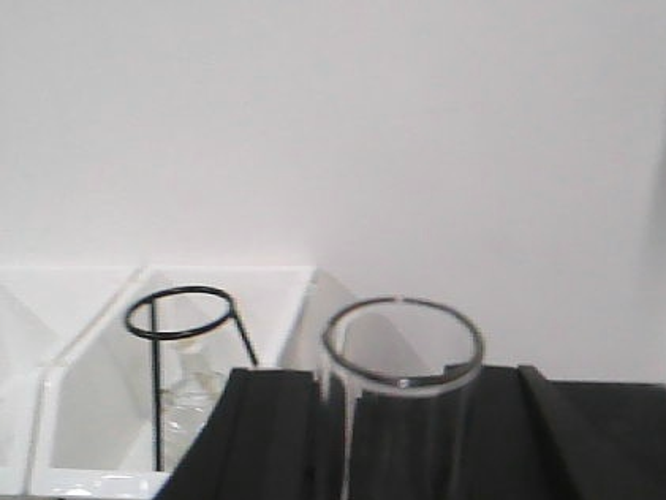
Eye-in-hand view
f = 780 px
From the camera's point of view, is the point at x=5, y=424 more than 34 cm away? True or false?
=> true
From where this photo was taken, how far away is the tube @ x=402, y=364 (cm)?
=> 10.2
How much distance separates the camera from the point at x=548, y=26 (cm)?
=> 59.0
Estimate the true distance between the tube @ x=402, y=364 and the point at x=5, y=424. (in cm)
=> 65.8
